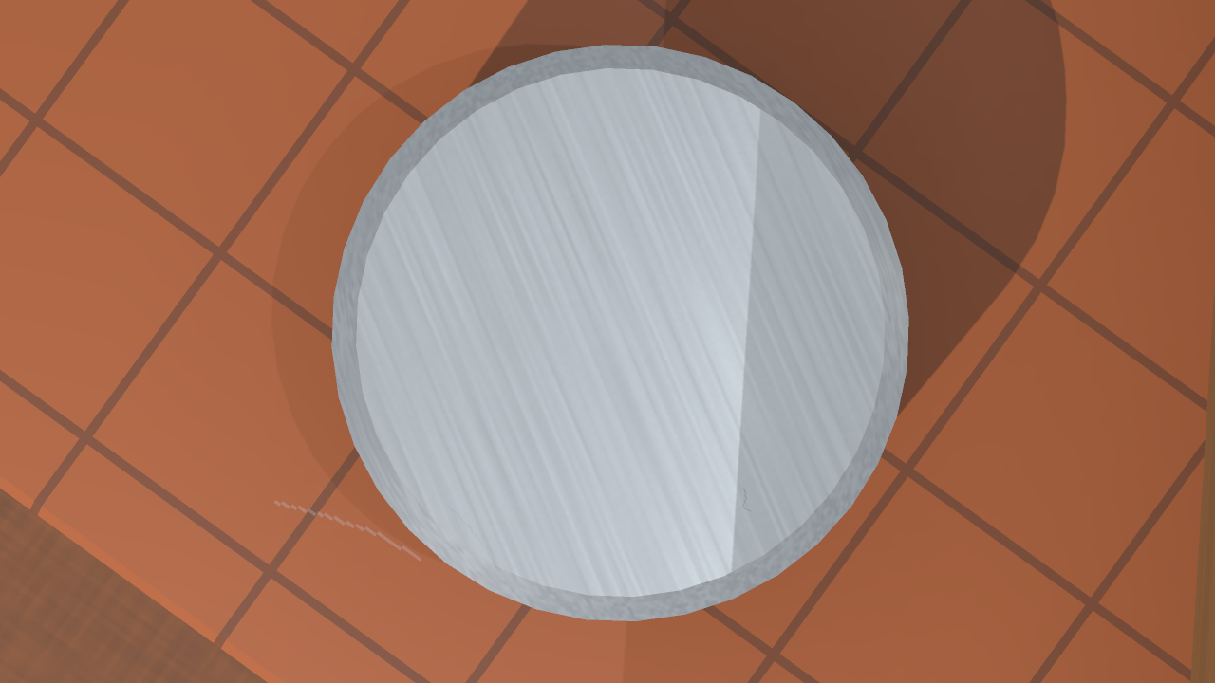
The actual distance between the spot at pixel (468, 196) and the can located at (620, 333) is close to 3.0cm.
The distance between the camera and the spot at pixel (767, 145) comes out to 33.6cm.
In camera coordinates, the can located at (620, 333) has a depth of 33.6cm.
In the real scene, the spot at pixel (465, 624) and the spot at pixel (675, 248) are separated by 7.6cm, point to point.
